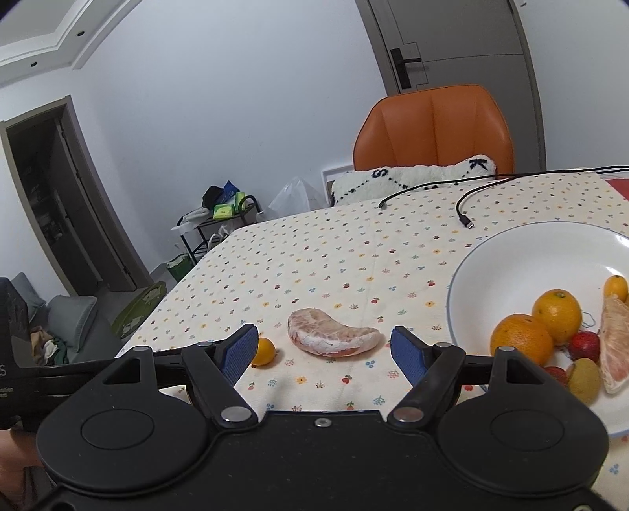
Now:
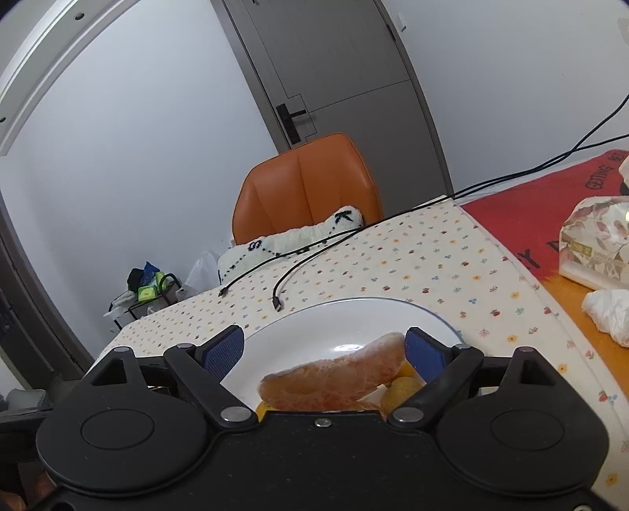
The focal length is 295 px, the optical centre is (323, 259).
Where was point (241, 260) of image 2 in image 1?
[363, 185]
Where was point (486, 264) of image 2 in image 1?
out of view
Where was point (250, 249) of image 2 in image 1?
[374, 176]
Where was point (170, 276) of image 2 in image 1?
[250, 198]
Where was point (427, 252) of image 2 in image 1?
[592, 208]
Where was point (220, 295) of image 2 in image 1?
[379, 207]
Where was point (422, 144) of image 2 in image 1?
[525, 118]
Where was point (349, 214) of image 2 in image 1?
[484, 163]
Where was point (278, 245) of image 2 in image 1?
[406, 178]
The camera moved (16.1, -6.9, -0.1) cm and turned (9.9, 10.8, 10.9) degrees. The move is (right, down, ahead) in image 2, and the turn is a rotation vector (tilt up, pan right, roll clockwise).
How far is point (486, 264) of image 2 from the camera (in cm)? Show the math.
Same point in image 1: out of view, so can't triangulate
Depth ≈ 26.1 cm
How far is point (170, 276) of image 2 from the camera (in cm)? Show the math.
Same point in image 1: (250, 198)
Lens distortion: too large to triangulate
Depth ≈ 177.1 cm
